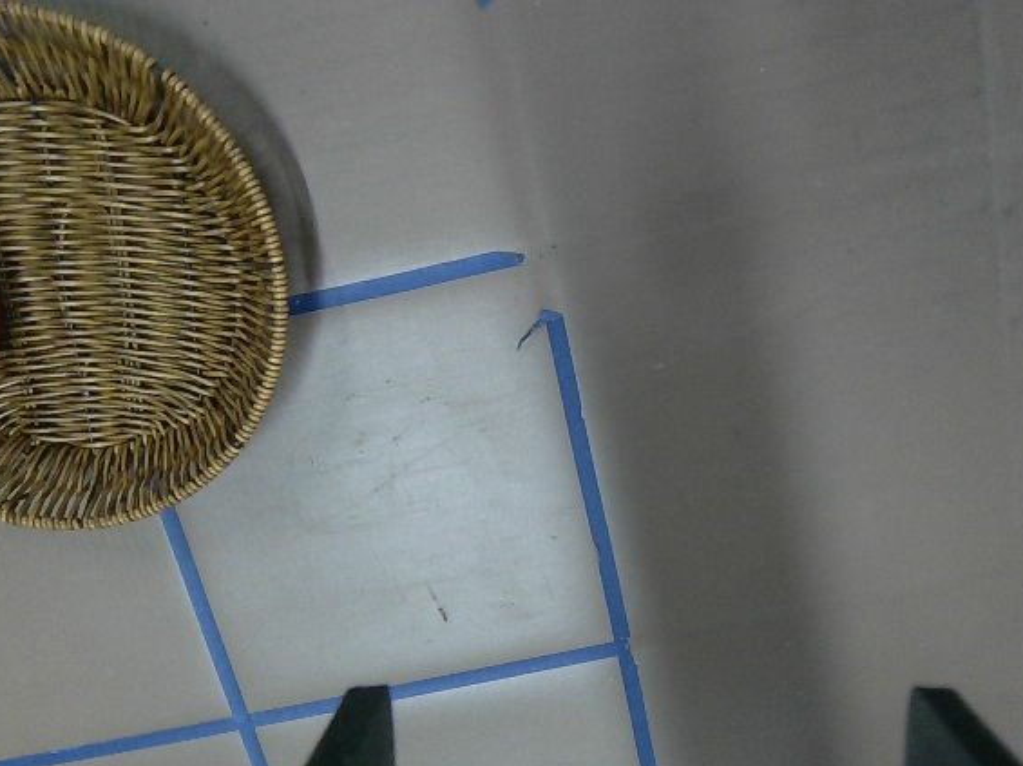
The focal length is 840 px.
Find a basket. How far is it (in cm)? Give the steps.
Pixel: (133, 254)
Opposite edges: (133, 46), (133, 518)
Apparent size = 518 - 46 = 472 px
Real size ≈ 22.4 cm
Distance = focal length * real size / apparent size = 840 * 22.4 / 472 = 39.9 cm
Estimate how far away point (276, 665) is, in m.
0.490
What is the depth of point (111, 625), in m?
0.482
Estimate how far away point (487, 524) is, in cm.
47.1
